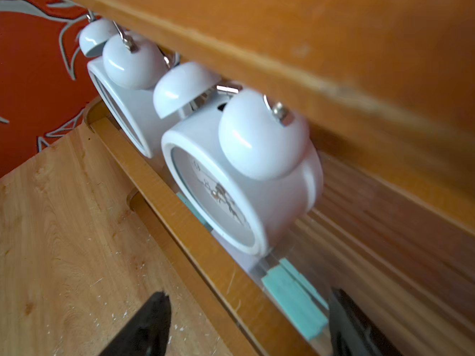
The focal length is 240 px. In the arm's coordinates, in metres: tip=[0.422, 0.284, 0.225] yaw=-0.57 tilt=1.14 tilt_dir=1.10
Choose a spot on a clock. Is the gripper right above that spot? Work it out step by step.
Clock: pixel (130, 103)
Where the gripper would land: (268, 323)
Offset right in the picture ≈ -0.080 m
Offset up in the picture ≈ 0.113 m
Picture right, in the arm's axes = (cos(yaw), sin(yaw)) = (cos(-0.57), sin(-0.57)) = (0.842, -0.540)
Picture up, in the arm's axes = (-sin(yaw), cos(yaw)) = (0.540, 0.842)
Move = offset right × picture right + offset up × picture up = -0.080 × (0.842, -0.540) + 0.113 × (0.540, 0.842) = (-0.006, 0.138) m
Target = tip + move = (0.422, 0.284) + (-0.006, 0.138) = (0.416, 0.422) m
Length of the move = √((-0.006)² + 0.138²) = 0.138 m
Lined up (within 0.02 m)? 0.138 ≥ 0.02, so no
